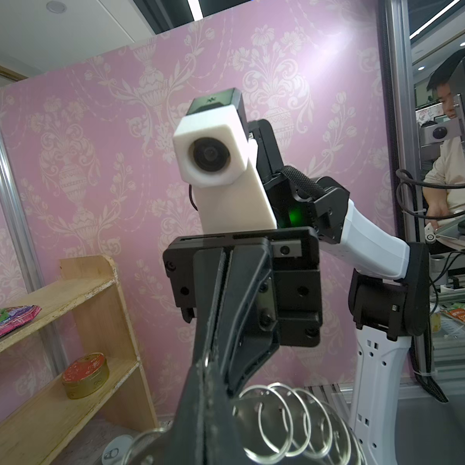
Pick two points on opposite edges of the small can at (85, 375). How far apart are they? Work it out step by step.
Real size ≈ 8.6 cm
Edge pixels: (78, 359), (93, 392)
Size in pixels = sqrt((93 - 78)^2 + (392 - 359)^2) = 36 px
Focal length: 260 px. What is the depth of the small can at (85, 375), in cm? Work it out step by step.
Depth = focal length * real size / size in pixels = 260 * 8.6 / 36 = 62.1 cm
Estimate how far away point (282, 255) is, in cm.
16.7
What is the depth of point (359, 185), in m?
0.624
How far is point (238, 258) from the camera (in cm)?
15.0
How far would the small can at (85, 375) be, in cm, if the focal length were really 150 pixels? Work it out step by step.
Depth = focal length * real size / size in pixels = 150 * 8.6 / 36 = 35.8 cm
